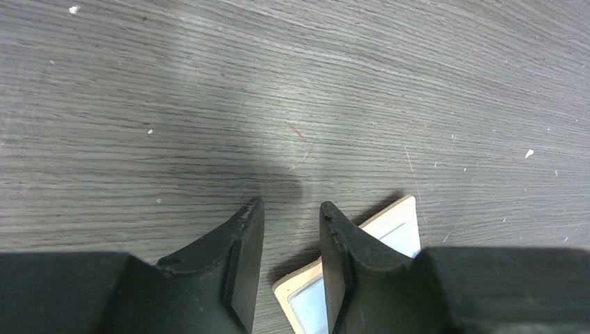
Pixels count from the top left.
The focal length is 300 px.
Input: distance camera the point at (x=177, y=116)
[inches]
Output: 4.7 inches
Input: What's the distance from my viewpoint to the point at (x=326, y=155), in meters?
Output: 0.159 meters
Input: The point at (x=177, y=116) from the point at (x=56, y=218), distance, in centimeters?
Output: 5.9 centimeters
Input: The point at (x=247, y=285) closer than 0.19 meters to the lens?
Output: Yes
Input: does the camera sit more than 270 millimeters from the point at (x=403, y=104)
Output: No
